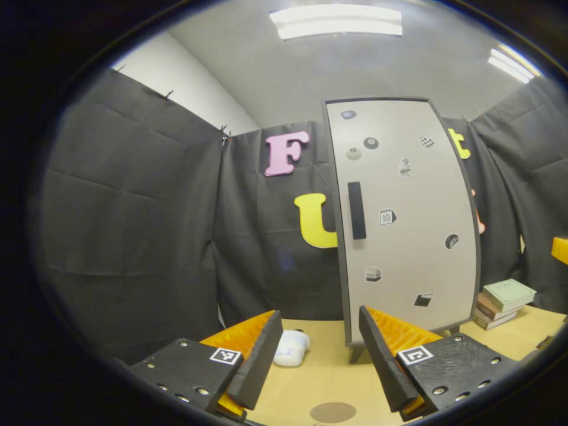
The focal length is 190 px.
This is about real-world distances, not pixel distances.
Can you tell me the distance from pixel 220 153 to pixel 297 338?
1.427m

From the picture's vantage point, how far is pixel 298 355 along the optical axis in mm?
445

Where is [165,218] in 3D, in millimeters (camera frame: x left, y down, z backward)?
(625, 30, -856)

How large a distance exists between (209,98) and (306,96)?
1.363 meters

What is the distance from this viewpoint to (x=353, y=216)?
403 mm

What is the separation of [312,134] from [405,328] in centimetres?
132.9

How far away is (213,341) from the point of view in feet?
0.290

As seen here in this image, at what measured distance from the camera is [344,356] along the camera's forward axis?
0.463 meters

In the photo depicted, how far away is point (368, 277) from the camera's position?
0.395 metres

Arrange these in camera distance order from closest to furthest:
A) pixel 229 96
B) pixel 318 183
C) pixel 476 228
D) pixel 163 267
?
1. pixel 476 228
2. pixel 163 267
3. pixel 318 183
4. pixel 229 96

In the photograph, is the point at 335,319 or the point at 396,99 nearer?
the point at 396,99

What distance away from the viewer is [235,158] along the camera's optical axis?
4.280ft

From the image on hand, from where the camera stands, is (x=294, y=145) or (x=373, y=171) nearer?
(x=373, y=171)

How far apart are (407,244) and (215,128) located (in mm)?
1554

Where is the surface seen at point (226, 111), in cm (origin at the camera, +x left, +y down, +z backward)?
(84.3, -151.7, -213.0)

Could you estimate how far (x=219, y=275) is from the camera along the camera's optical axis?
3.493ft

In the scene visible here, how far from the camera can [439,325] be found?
282mm

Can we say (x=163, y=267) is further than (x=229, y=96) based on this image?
No

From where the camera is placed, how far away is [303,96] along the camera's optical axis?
2.259 metres

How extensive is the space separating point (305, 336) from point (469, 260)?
599 millimetres

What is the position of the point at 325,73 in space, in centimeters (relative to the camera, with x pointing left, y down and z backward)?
(-40.7, -201.3, -174.3)

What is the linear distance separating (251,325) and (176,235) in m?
0.956

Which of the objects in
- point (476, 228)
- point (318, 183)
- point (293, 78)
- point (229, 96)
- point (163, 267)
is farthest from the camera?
point (229, 96)
